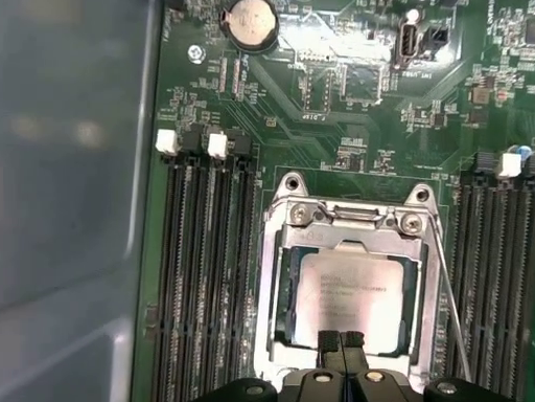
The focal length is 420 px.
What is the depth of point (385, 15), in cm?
17.8
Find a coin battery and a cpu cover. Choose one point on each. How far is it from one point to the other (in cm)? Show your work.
Coin battery: at (250, 22), depth ≈ 17.2 cm
Cpu cover: at (341, 242), depth ≈ 17.1 cm
Gap across the image ≈ 9.9 cm
Depth gap = 17.2 - 17.1 = 0.1 cm
Distance = sqrt(gap across the image^2 + depth gap^2) = sqrt(9.9^2 + 0.1^2) = 9.9 cm
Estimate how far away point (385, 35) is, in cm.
17.8
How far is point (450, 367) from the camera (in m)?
0.18
